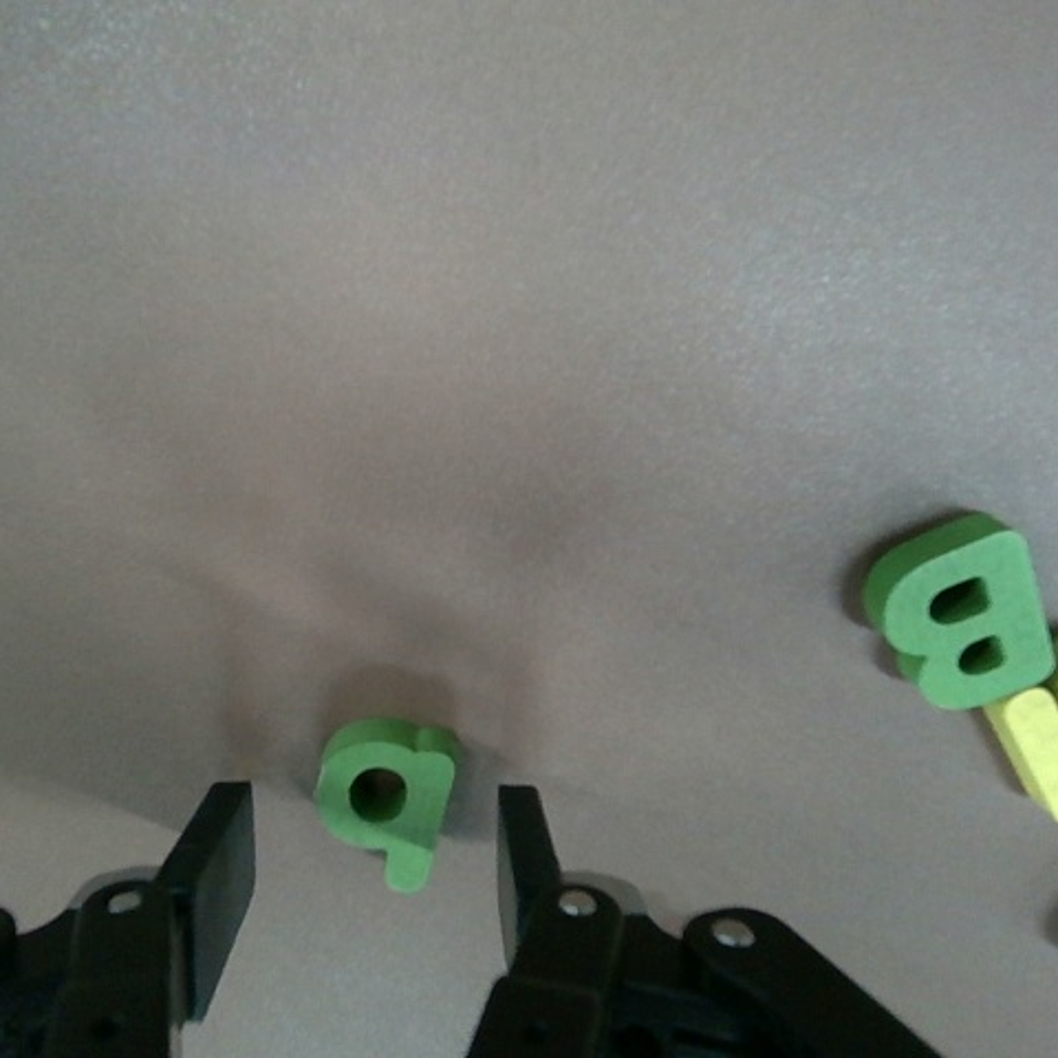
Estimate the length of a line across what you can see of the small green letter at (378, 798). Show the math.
Physical size: about 2.3 cm
Opposite edges: (317, 782), (441, 815)
Apparent size = sqrt((441 - 317)^2 + (815 - 782)^2) = 128 px
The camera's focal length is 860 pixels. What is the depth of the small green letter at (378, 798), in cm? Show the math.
Depth = focal length * physical size / apparent size = 860 * 2.3 / 128 = 15.5 cm
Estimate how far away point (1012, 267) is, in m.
0.13
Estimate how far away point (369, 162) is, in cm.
12.3
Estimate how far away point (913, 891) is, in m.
0.17
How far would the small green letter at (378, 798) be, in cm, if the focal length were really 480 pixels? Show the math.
Depth = focal length * physical size / apparent size = 480 * 2.3 / 128 = 8.6 cm
